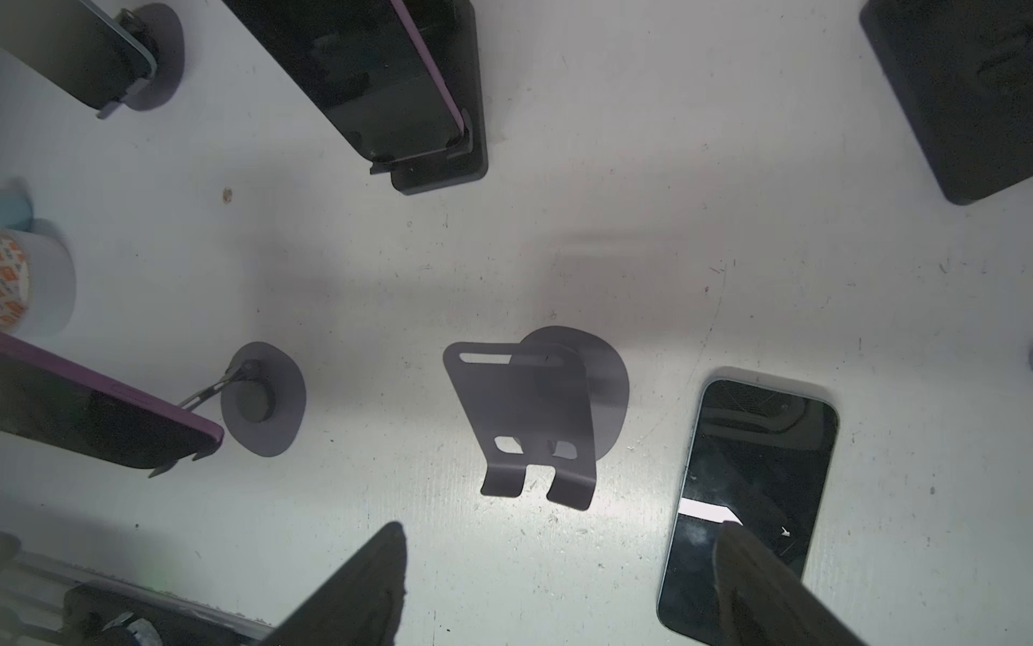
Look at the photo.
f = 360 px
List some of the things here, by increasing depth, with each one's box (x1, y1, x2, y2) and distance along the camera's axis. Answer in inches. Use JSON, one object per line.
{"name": "black smartphone", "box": [224, 0, 464, 163], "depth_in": 6.8}
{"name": "black smartphone", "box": [657, 380, 838, 646], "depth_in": 8.1}
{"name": "black phone stand", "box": [370, 0, 488, 195], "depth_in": 9.5}
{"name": "gray metal phone stand", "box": [179, 342, 307, 457], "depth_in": 11.2}

